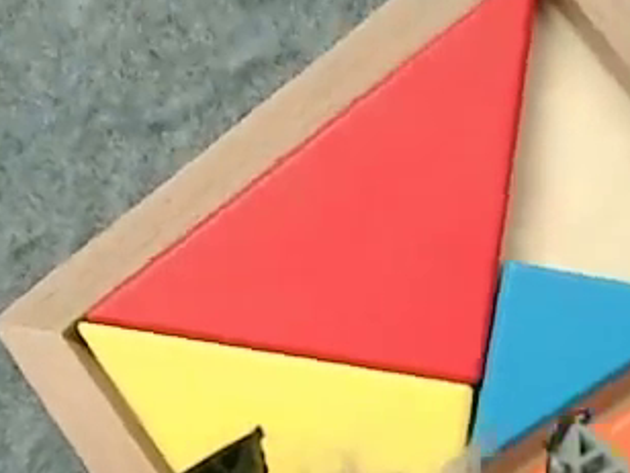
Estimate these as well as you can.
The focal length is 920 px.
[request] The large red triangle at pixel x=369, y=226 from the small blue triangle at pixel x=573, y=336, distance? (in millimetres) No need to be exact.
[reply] 37 mm
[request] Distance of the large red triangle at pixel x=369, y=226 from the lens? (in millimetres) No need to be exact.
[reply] 153 mm
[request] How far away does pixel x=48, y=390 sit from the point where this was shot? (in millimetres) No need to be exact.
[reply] 158 mm
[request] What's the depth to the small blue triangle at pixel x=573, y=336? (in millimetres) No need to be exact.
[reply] 145 mm
